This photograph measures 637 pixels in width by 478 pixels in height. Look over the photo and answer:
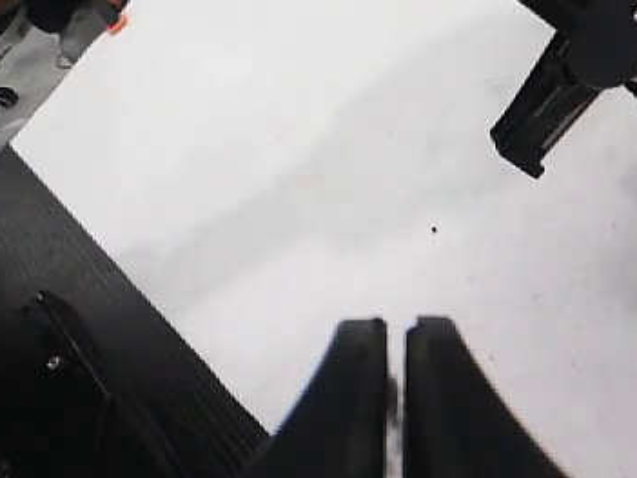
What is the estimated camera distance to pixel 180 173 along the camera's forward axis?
0.568 m

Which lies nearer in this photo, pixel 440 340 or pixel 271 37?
pixel 440 340

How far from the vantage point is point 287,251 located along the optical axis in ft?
1.546

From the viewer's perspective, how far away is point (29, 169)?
0.695 meters

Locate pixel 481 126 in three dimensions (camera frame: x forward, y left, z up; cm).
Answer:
(42.5, -7.9, 5.4)

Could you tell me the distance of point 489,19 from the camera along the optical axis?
45.8 cm

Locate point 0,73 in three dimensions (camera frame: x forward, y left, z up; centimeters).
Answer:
(288.6, 100.2, 52.7)

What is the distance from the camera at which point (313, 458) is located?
84 mm

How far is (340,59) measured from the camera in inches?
20.59

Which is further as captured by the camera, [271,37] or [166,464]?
[271,37]

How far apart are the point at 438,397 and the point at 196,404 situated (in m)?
0.378

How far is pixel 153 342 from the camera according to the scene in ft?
1.652

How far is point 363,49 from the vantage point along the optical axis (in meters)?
0.513

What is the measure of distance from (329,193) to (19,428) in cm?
21.5

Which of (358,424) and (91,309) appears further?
(91,309)

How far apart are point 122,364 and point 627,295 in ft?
0.939

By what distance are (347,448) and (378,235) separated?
1.154ft

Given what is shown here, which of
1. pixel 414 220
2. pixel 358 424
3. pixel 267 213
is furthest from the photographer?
pixel 267 213

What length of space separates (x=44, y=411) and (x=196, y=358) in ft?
0.347

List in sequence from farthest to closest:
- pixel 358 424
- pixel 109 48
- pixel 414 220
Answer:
pixel 109 48, pixel 414 220, pixel 358 424

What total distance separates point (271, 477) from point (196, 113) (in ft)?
1.719

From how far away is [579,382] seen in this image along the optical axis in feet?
1.101

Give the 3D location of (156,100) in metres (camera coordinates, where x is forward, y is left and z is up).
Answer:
(0.630, 0.113, 0.097)
